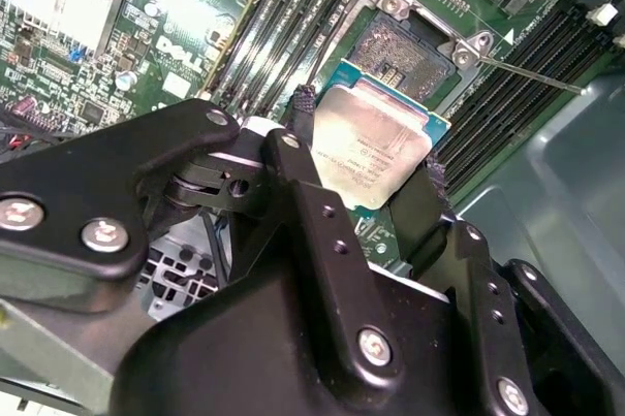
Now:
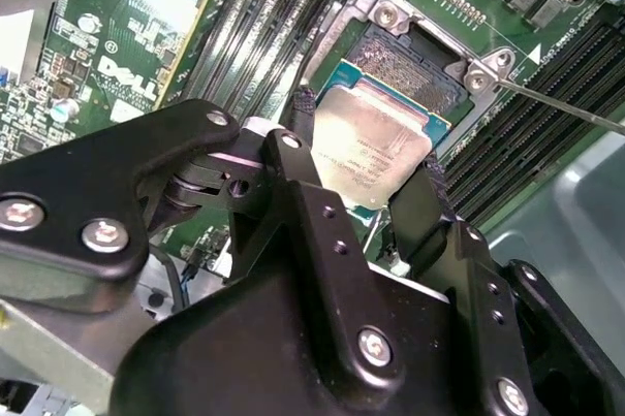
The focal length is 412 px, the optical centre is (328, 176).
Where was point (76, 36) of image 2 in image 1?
[141, 19]
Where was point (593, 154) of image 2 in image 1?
[558, 120]
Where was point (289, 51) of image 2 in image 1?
[313, 33]
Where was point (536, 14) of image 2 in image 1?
[508, 4]
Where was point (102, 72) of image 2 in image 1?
[159, 49]
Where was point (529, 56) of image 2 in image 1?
[504, 38]
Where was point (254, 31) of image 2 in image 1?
[286, 16]
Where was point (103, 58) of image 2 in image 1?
[161, 37]
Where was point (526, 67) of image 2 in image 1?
[502, 47]
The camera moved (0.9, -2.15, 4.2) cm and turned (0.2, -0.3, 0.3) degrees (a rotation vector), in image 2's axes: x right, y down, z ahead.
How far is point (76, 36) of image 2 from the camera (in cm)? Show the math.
In image 1: (141, 19)
Lens distortion: small
With the camera's turn undone = (141, 19) rotated by (-0.2, 0.3, -0.3) degrees = (143, 22)
Parallax in x = 143 - 76 = 67 px
Pixels from centre = 143 - 328 = -185 px
Depth = (focal length × move right - pixels from centre × move ahead) / parallax = (412 × 0.9 - (-185) × 4.2) / 67 = (370.8 - (-777)) / 67 = 1147.8 / 67 = 17.1 cm
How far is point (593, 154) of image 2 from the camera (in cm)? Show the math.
In image 1: (558, 120)
Lens distortion: small
With the camera's turn undone = (558, 120) rotated by (-0.2, 0.3, -0.3) degrees = (560, 120)
Parallax in y = 120 - 154 = -34 px
Pixels from centre = 120 - 176 = -56 px
Depth = (focal length × move down - pixels from centre × move ahead) / parallax = (412 × (-2.15) - (-56) × 4.2) / (-34) = (-885.8 - (-235.2)) / (-34) = -650.6 / (-34) = 19.1 cm
